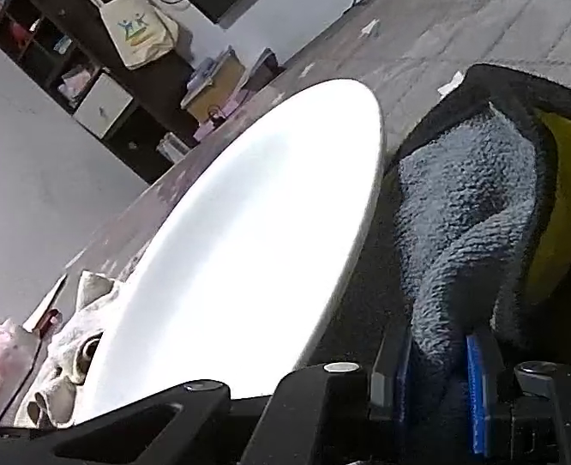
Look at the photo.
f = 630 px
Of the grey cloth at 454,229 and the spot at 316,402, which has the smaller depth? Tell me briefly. The spot at 316,402, it seems.
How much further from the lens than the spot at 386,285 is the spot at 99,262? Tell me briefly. About 62.8 centimeters further away.
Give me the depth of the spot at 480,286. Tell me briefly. The camera is 12.6 centimeters from the spot at 480,286.
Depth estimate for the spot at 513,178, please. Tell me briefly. About 13.1 centimeters.
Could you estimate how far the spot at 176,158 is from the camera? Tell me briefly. The spot at 176,158 sits about 278.8 centimeters away.
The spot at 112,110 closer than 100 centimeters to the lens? no
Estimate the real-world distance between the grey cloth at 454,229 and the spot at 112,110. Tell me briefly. Best guess: 263.6 centimeters.
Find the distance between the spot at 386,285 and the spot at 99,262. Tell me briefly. About 68.1 centimeters, straight-line.
